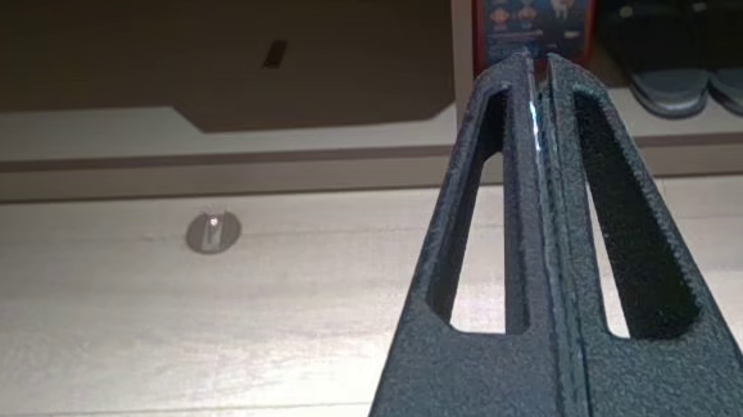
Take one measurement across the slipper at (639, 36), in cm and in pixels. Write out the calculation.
Actual span: about 9.9 cm
Endpoints: (609, 50), (684, 16)
Span in pixels = sqrt((684 - 609)^2 + (50 - 16)^2) = 82 px
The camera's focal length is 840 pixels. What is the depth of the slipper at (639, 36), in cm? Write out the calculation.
Depth = focal length * actual span / span in pixels = 840 * 9.9 / 82 = 101.4 cm
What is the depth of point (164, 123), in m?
0.922
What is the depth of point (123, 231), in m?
0.912
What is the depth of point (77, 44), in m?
1.014
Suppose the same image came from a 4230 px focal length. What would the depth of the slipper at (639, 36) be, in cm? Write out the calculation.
Depth = focal length * actual span / span in pixels = 4230 * 9.9 / 82 = 510.7 cm
